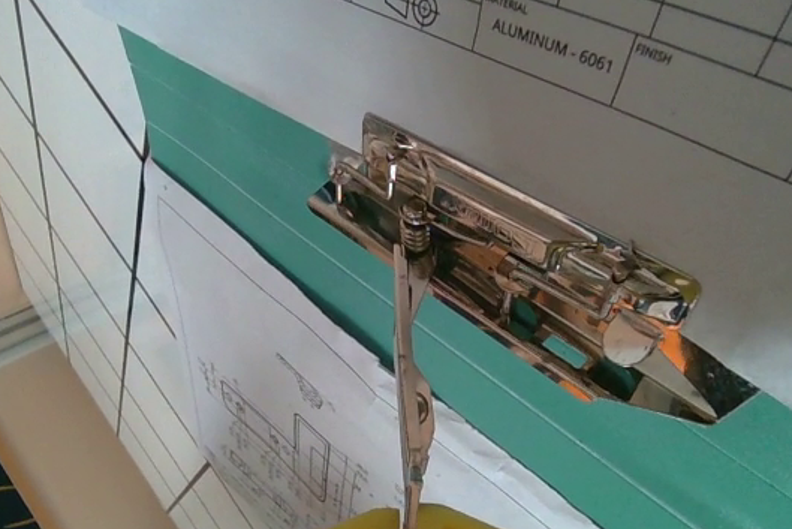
[INFO] the metal clip size along longest axis (inches): 3.9
[INFO] 3D distance between the metal clip at x=575, y=298 and the teal strip at x=747, y=508 (inches): 1.8
[INFO] viewer distance to the metal clip (inches): 4.3
[INFO] the teal strip depth (inches): 4.0
